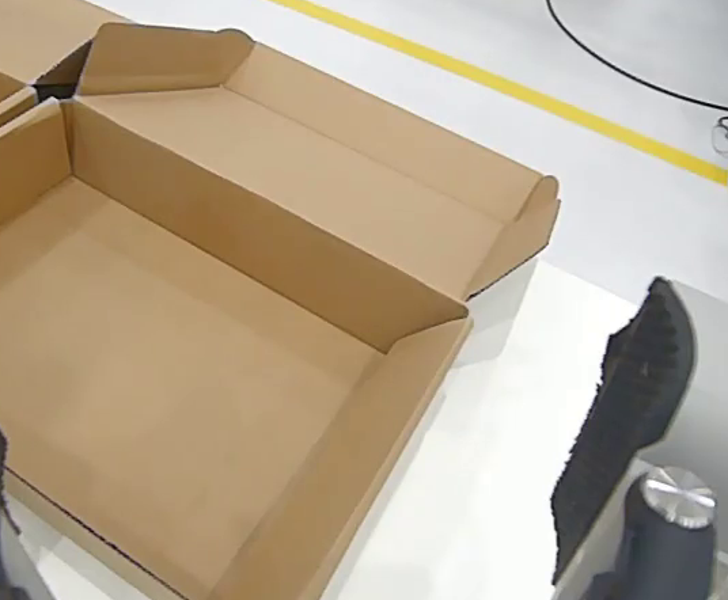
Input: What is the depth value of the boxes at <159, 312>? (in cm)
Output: Maybe 42.8 centimetres.
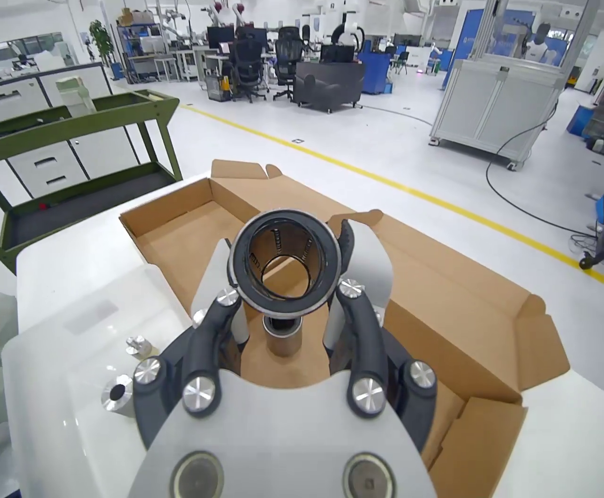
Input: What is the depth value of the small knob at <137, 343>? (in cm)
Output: Maybe 28.9 centimetres.
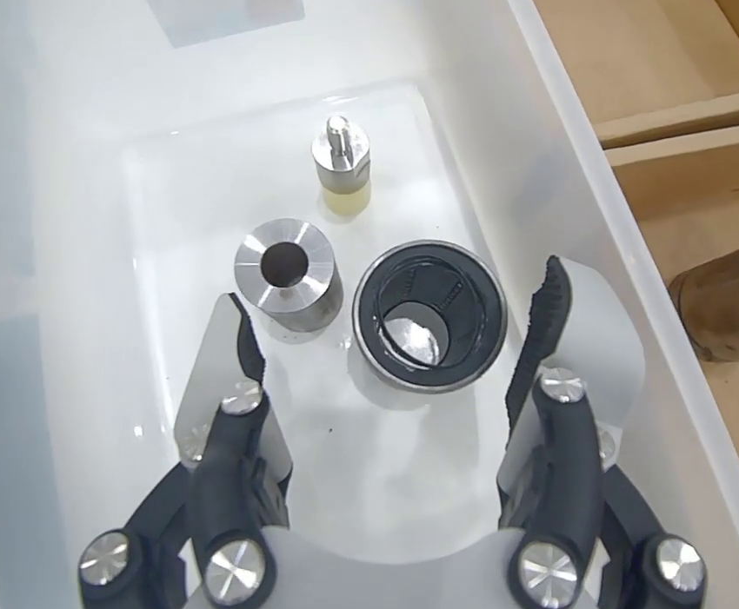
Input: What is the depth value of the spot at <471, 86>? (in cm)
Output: Maybe 18.1 centimetres.
